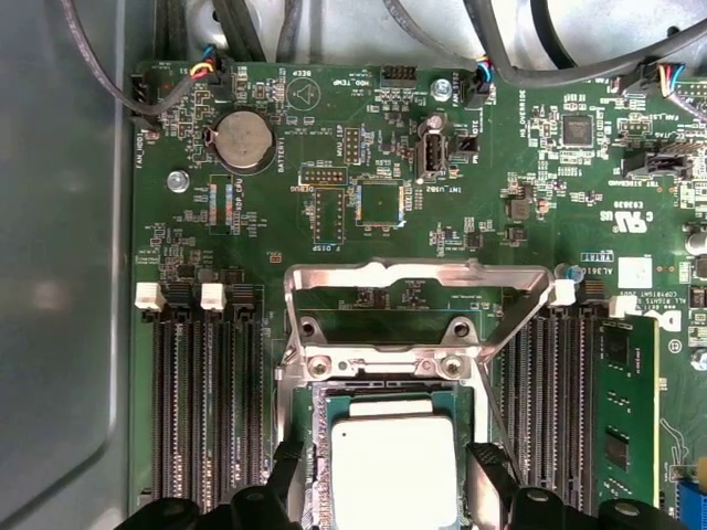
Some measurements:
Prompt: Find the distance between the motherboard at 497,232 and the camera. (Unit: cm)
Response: about 16.1 cm

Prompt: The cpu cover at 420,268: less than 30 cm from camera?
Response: yes

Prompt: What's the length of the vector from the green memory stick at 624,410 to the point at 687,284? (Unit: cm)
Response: about 6.0 cm

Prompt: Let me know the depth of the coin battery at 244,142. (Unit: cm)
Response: about 15.2 cm

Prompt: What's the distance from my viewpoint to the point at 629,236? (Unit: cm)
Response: about 16.3 cm

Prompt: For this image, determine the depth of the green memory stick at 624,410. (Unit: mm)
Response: about 141 mm

